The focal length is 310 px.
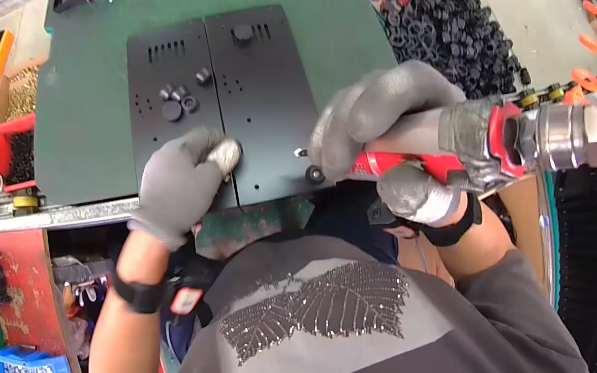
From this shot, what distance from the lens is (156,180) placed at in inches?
10.42

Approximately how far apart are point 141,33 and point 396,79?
41.4cm

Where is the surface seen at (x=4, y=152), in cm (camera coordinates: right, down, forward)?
(-52.0, -4.5, 37.1)

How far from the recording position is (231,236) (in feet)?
3.54

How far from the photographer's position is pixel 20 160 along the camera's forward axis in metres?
0.40

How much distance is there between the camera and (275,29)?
16.19 inches

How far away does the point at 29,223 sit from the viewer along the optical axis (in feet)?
1.12

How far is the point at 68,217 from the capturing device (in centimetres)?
35.5

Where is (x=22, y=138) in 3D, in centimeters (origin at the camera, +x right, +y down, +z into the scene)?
(-50.2, -7.6, 40.2)

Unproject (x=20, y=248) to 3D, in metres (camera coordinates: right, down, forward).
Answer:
(-0.426, 0.118, 0.339)

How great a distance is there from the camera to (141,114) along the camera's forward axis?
0.37 m

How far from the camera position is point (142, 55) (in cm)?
37.8

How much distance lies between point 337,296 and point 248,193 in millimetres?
175

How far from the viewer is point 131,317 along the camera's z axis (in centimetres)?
25.7
